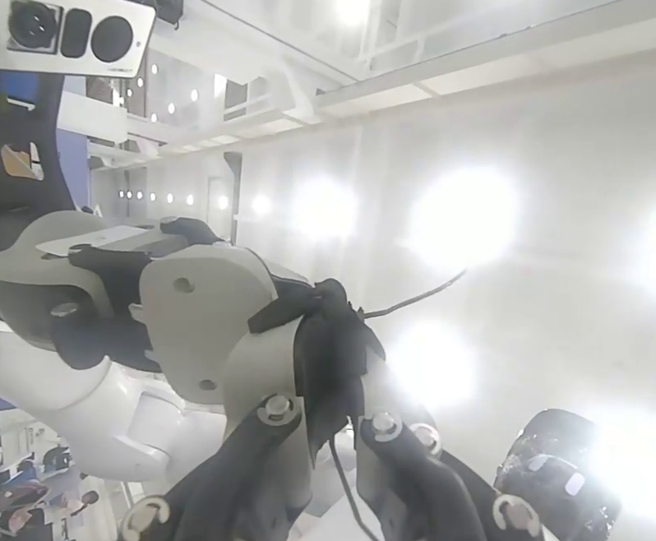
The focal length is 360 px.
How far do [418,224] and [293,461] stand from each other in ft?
16.284

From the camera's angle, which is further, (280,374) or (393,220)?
(393,220)

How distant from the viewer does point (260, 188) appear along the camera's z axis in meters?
6.639

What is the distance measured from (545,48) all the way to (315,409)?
15.316ft

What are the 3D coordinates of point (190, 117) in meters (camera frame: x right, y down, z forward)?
(-2.283, -2.452, 6.750)

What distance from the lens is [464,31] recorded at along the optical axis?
175.29 inches

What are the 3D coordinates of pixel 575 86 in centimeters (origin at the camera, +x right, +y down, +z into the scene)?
(239.2, -170.7, 377.7)

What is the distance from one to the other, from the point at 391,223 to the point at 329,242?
106.4 cm

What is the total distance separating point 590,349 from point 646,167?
65.76 inches

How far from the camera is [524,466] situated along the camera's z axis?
48.7 cm

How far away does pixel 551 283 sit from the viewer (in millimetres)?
3704

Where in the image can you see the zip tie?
(415, 298)

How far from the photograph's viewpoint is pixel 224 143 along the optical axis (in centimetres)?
671.8

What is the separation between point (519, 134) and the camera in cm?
409.1

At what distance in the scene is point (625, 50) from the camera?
11.552 ft

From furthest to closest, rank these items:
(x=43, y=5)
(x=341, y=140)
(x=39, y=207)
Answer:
(x=341, y=140), (x=39, y=207), (x=43, y=5)

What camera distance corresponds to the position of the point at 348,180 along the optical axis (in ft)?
18.538

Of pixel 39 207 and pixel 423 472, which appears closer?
pixel 423 472
